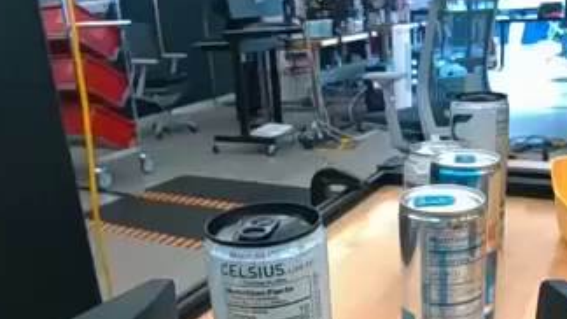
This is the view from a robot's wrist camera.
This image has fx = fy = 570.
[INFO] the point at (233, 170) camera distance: 12 ft
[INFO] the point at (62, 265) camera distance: 5 ft
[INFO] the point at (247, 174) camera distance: 12 ft
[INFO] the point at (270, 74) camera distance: 12 ft
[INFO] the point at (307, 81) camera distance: 13 ft
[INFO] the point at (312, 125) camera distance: 13 ft
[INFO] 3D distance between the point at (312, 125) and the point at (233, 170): 2 ft
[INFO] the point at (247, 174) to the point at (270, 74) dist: 2 ft
